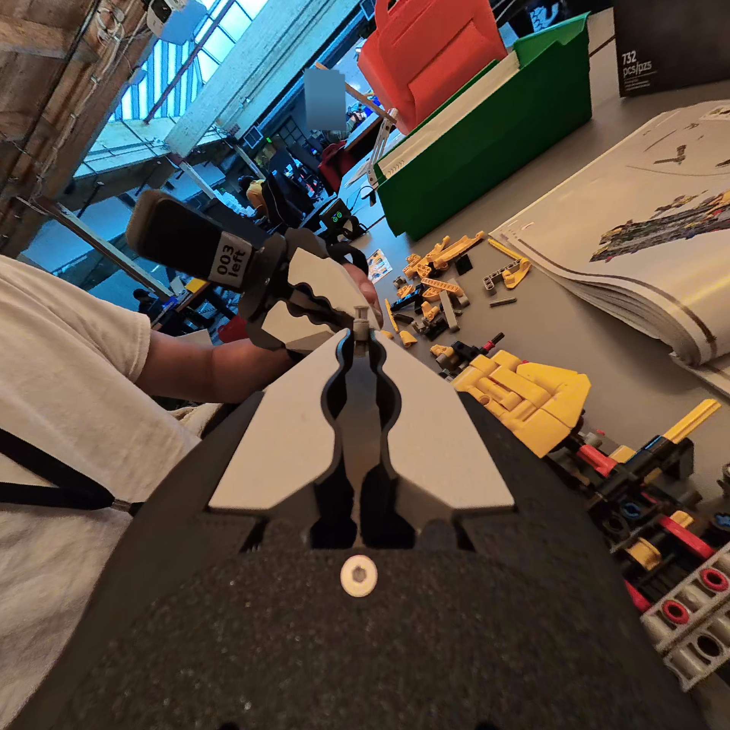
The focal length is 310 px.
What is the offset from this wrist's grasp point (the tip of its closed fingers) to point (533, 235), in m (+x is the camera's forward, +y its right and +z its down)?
(0.159, 0.172, -0.117)

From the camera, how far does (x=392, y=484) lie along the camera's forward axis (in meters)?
0.07

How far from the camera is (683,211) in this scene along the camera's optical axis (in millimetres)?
209

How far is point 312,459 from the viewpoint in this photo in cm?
7.4

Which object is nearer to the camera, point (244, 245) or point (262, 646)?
point (262, 646)

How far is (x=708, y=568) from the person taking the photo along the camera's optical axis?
100 mm

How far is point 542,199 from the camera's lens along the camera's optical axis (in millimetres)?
342

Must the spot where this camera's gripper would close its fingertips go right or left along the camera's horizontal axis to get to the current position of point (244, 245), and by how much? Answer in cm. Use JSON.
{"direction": "left", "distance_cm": 9.7}

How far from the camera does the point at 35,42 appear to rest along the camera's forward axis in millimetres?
3083

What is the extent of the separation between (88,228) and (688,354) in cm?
673.5

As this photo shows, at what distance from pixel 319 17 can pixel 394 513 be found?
7190 mm

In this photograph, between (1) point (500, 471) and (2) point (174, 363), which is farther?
(2) point (174, 363)

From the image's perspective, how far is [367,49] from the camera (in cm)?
76.4

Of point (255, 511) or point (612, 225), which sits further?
point (612, 225)

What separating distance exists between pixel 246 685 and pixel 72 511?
32.8 centimetres

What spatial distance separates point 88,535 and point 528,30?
1.76 m

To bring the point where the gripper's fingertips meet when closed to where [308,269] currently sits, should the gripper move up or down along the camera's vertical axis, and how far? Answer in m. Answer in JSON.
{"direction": "up", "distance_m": 0.047}

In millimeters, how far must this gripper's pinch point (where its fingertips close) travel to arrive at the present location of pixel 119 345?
371

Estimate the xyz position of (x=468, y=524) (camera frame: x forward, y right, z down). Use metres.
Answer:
(0.061, 0.020, 0.032)

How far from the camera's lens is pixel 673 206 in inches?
8.77

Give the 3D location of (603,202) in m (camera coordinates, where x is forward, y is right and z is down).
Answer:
(0.278, 0.217, -0.148)

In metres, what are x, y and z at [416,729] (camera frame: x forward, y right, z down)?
(0.036, 0.006, 0.043)

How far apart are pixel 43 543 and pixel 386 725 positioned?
1.091 ft

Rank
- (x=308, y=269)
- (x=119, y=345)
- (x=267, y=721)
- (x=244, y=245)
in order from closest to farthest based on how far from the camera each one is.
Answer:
(x=267, y=721)
(x=308, y=269)
(x=244, y=245)
(x=119, y=345)

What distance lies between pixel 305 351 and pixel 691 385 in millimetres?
207

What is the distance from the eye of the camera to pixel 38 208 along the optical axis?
435.0cm

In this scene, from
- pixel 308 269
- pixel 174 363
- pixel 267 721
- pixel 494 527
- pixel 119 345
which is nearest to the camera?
pixel 267 721
